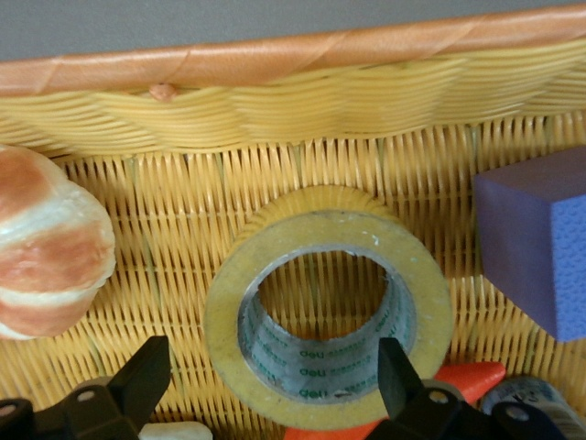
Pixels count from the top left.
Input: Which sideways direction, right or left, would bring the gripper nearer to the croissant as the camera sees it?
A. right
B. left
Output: B
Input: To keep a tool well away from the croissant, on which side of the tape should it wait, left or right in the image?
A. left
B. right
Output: B
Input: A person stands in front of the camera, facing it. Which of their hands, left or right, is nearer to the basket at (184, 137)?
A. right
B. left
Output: A
